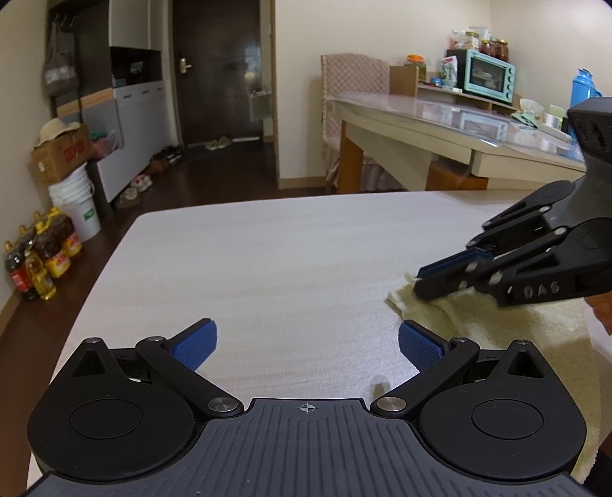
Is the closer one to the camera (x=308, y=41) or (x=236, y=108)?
(x=308, y=41)

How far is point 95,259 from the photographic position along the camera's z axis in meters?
1.281

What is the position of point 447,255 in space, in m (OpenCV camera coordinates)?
(0.143, 0.002, 0.266)

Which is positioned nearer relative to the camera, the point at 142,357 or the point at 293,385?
the point at 142,357

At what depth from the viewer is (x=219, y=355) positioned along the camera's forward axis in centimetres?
17.4

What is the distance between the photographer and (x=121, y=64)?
185.6 cm

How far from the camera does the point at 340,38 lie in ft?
4.548

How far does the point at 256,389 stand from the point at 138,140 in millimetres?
2574

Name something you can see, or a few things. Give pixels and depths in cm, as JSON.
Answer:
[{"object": "pale yellow towel", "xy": [516, 333], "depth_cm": 17.5}, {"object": "white bucket", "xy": [80, 203], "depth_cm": 131.9}, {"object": "white table", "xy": [287, 249], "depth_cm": 27.5}]

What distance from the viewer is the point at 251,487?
35 mm

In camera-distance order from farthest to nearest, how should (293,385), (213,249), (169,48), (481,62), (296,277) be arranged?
(169,48) → (481,62) → (213,249) → (296,277) → (293,385)

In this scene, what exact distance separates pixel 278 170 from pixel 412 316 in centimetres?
185.6

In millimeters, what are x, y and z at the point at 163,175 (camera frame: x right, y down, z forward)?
(-1315, -719, 2340)

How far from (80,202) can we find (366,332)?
1.838m

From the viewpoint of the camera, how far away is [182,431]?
46mm

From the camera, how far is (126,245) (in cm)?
28.0

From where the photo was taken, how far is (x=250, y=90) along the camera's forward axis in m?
2.772

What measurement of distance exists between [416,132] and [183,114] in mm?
3217
